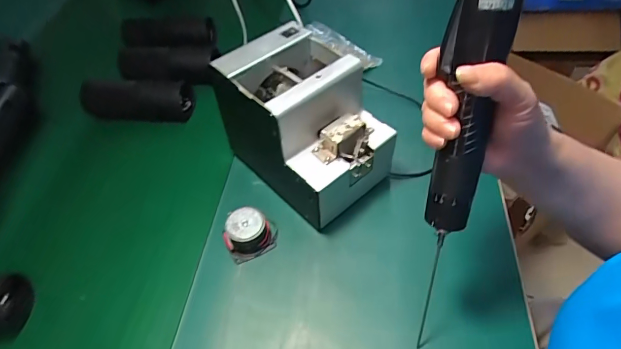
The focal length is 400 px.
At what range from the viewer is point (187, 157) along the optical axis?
1.888ft

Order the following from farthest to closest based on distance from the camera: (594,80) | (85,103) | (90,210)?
(594,80)
(85,103)
(90,210)

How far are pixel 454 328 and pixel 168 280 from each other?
0.357 meters

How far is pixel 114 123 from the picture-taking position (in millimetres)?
645

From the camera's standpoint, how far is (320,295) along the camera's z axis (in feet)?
1.403

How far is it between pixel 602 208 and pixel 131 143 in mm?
585

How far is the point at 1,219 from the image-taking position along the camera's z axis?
50.7 cm

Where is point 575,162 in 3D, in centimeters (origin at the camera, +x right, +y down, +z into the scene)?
(20.4, -1.0, 30.9)

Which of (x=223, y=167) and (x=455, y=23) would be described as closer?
(x=455, y=23)

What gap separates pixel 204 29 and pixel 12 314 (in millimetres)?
568

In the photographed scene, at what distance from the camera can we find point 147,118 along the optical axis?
0.644m

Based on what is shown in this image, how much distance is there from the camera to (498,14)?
25.8cm

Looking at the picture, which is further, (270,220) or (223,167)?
(223,167)

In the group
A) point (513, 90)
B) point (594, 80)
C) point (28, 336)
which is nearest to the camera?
point (513, 90)

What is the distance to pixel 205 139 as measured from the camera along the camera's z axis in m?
0.573

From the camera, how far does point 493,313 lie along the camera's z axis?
40.1 centimetres

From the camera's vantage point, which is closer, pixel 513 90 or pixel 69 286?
pixel 513 90

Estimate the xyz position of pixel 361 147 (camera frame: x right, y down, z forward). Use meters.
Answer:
(0.057, -0.030, 0.448)

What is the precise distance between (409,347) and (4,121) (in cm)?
62.8

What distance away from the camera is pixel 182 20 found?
2.753ft

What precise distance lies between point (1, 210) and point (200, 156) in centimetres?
25.7

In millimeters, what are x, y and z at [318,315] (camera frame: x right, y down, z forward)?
(8, 145, 413)

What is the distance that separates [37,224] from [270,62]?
36.1 centimetres
